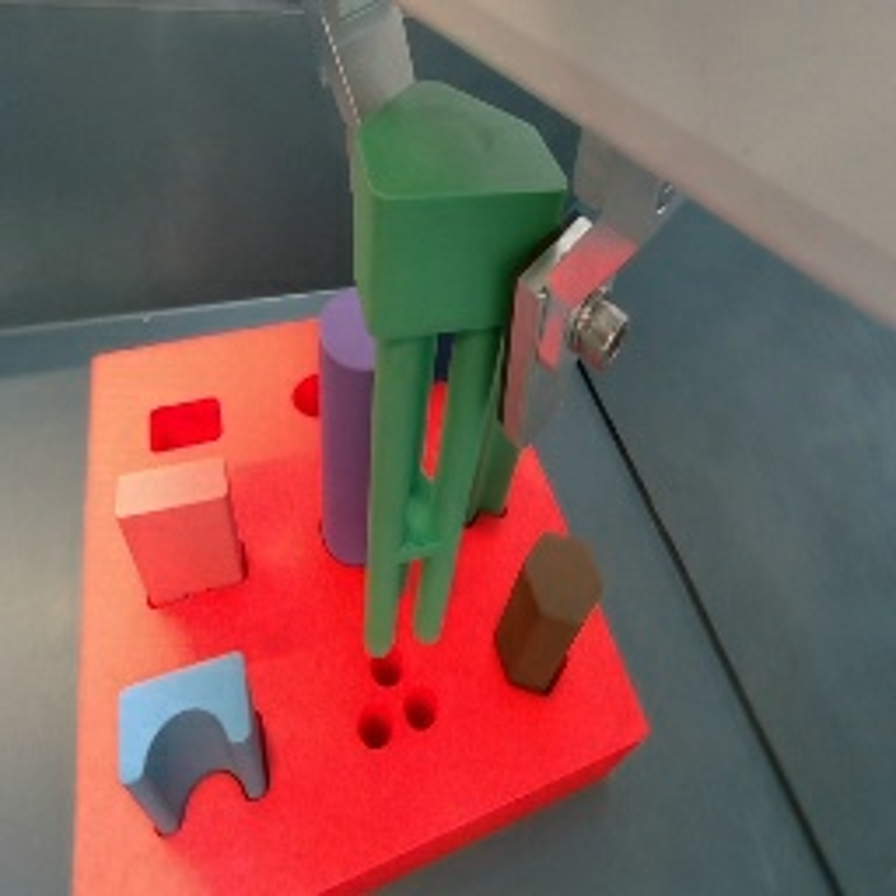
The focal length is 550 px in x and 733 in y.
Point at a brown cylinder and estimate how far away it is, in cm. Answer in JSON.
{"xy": [544, 614], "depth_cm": 21.0}
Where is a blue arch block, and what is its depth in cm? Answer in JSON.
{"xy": [197, 743], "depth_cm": 19.2}
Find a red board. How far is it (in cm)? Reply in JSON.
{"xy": [106, 393], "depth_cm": 29.0}
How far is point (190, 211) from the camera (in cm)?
37.3
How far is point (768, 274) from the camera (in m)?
0.350
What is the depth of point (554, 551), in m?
0.223
